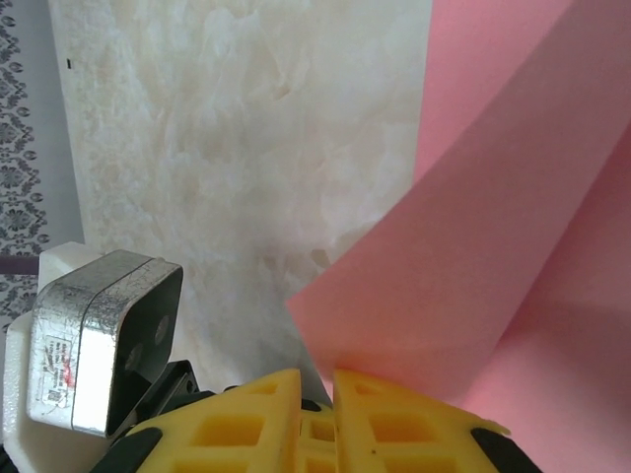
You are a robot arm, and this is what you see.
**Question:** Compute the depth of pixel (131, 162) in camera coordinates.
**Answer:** Depth: 0.319 m.

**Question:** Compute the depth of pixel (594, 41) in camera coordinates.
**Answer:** Depth: 0.078 m.

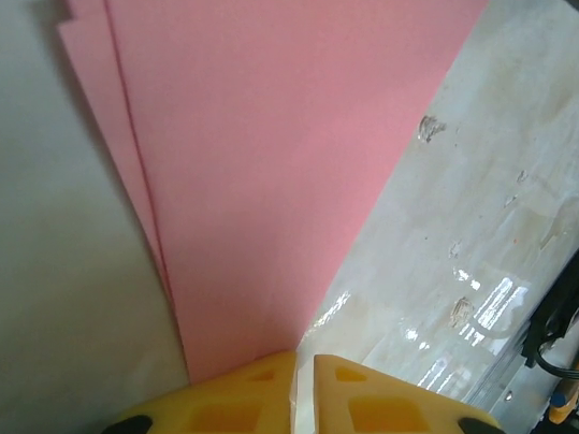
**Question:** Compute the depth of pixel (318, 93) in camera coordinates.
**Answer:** Depth: 0.067 m.

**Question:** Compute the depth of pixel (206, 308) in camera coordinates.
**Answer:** Depth: 0.070 m.

